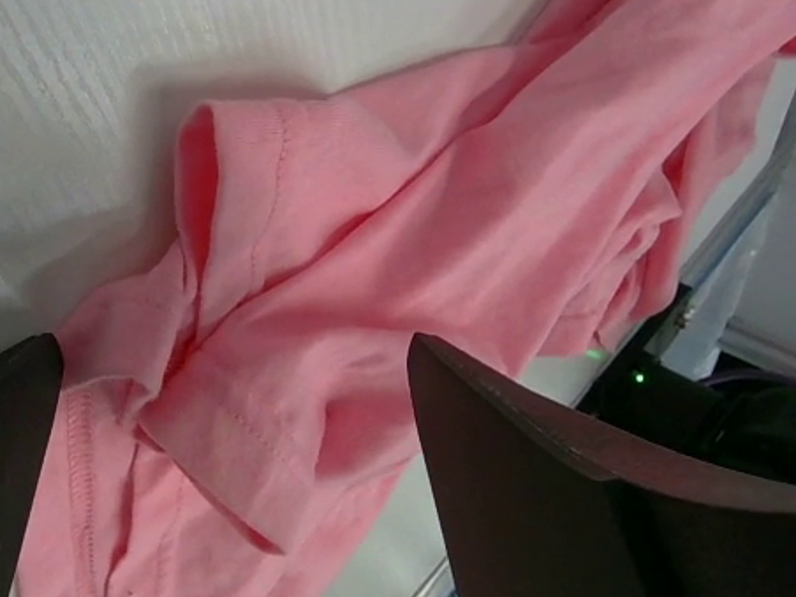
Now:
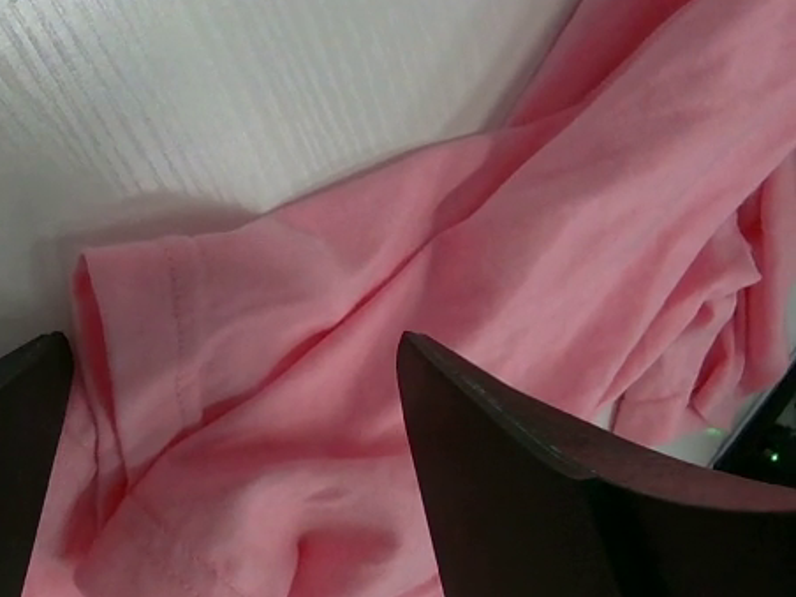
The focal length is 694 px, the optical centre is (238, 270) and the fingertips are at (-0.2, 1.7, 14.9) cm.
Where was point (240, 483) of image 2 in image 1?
[297, 345]
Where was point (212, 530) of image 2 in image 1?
[280, 385]
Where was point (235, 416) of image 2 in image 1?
[289, 285]
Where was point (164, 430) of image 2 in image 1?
[235, 292]
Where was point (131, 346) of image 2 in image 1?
[237, 203]
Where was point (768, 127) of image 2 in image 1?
[732, 61]
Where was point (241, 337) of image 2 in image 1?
[310, 209]
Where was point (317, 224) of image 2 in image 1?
[382, 108]
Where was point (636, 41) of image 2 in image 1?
out of view
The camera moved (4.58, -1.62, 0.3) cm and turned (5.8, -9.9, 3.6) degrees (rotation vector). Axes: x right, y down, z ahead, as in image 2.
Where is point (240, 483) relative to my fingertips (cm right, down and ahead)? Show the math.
In image 1: (297, 345)
Lens distortion: small
Corrected for the turn = (297, 345) rotated by (-5.8, 9.9, -3.6) degrees = (430, 413)
Shift in x = 430 - 240 = 190 px
Pixels from centre = 430 - 238 = 192 px
Depth = (focal length × move right - pixels from centre × move ahead) / shift = (694 × 4.58 - 192 × 0.3) / 190 = (3178.52 - 57.6) / 190 = 3120.92 / 190 = 16.4 cm
Right of the camera = (x - centre x) × depth / focal length = (240 - 238) × 16.4 / 694 = 0.0 cm
Down from the camera = (y - centre y) × depth / focal length = (483 - 270) × 16.4 / 694 = 5.0 cm
From the fingertips = (right, down, depth) - fingertips = (0.0, 5.0, 16.4) - (-0.2, 1.7, 14.9) = (0.2, 3.3, 1.5) cm
If I closed now, would that point be between the fingertips? no
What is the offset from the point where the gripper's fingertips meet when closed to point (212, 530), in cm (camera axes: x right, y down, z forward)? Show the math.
In image 1: (280, 385)
Lens distortion: small
Corrected for the turn = (280, 385) rotated by (-5.8, 9.9, -3.6) degrees = (415, 456)
Shift in x = 415 - 212 = 203 px
Pixels from centre = 415 - 238 = 177 px
Depth = (focal length × move right - pixels from centre × move ahead) / shift = (694 × 4.58 - 177 × 0.3) / 203 = (3178.52 - 53.1) / 203 = 3125.42 / 203 = 15.4 cm
Right of the camera = (x - centre x) × depth / focal length = (212 - 238) × 15.4 / 694 = -0.6 cm
Down from the camera = (y - centre y) × depth / focal length = (530 - 270) × 15.4 / 694 = 5.8 cm
From the fingertips = (right, down, depth) - fingertips = (-0.6, 5.8, 15.4) - (-0.2, 1.7, 14.9) = (-0.4, 4.1, 0.5) cm
If I closed now, would that point be between the fingertips? no
